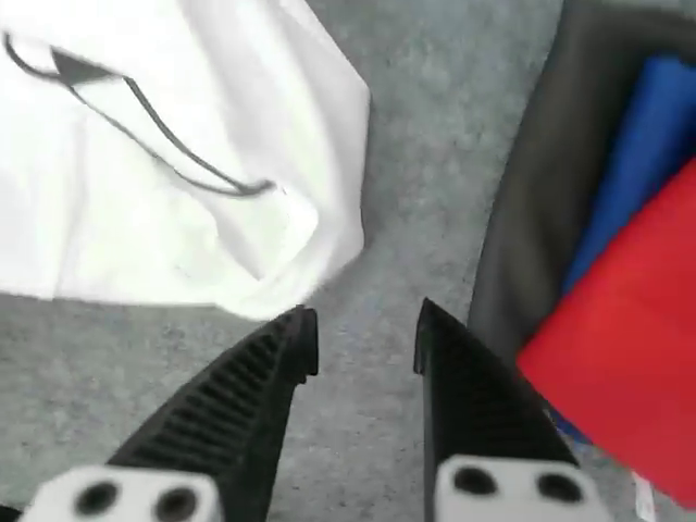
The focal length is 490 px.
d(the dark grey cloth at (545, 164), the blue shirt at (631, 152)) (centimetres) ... 2.8
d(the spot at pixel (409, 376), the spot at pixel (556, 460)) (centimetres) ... 15.9
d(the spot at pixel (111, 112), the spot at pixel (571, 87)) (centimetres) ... 17.3
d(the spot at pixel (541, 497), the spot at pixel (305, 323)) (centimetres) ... 6.4
